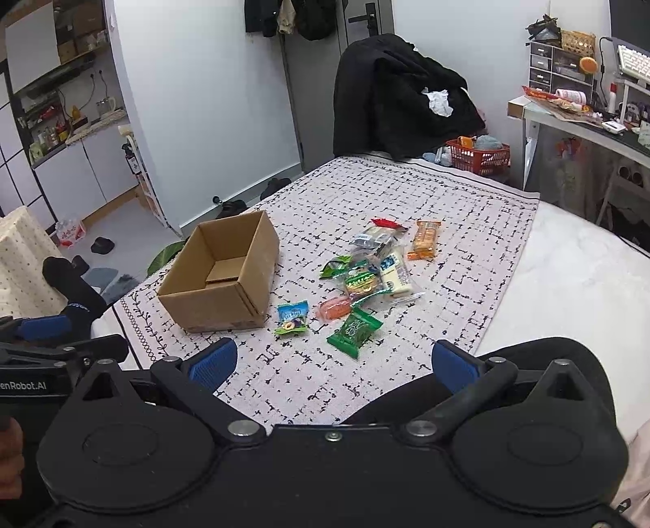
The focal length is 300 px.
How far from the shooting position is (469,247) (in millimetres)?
503

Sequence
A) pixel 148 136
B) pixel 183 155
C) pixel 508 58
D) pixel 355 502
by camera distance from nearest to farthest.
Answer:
pixel 355 502 < pixel 508 58 < pixel 148 136 < pixel 183 155

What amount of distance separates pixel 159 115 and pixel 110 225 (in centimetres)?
118.6

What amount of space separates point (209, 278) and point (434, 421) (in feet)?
1.825

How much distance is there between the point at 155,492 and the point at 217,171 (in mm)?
1703

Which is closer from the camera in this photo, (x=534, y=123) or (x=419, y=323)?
(x=419, y=323)

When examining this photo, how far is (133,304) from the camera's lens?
0.521m

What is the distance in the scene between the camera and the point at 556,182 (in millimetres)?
766

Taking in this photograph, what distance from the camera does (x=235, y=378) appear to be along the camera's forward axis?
37.9cm

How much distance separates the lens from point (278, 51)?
1406mm

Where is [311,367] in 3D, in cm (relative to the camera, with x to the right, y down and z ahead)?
(-2.9, 12.7, 37.5)

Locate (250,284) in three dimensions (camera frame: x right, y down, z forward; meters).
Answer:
(-0.116, 0.023, 0.414)

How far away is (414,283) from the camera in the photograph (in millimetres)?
439

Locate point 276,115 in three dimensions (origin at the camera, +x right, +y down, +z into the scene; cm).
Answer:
(-34.2, -91.4, 162.1)

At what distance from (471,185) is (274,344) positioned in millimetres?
581

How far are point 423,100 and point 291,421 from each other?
2.870 ft

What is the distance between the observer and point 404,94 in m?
0.747

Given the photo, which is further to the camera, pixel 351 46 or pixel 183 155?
pixel 183 155

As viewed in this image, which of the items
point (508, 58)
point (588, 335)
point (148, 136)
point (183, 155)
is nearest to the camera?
point (588, 335)

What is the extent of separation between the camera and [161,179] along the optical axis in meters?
1.299

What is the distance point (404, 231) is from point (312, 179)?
1.134 feet

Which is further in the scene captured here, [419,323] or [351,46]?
[351,46]

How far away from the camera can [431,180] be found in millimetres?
705
